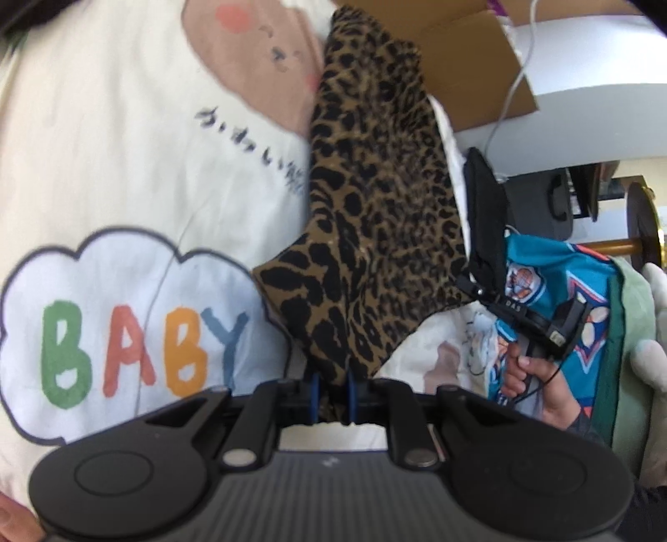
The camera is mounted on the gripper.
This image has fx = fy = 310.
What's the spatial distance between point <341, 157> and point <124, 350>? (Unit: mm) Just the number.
199
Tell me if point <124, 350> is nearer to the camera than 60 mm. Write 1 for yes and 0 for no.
0
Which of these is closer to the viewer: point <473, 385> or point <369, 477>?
point <369, 477>
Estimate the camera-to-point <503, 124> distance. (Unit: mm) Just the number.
517
